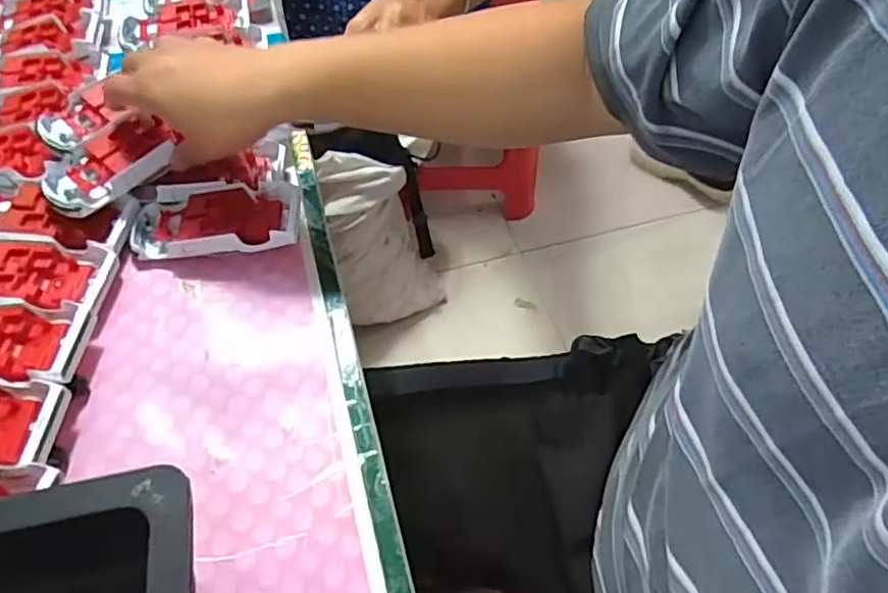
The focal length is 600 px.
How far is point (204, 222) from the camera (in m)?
0.461
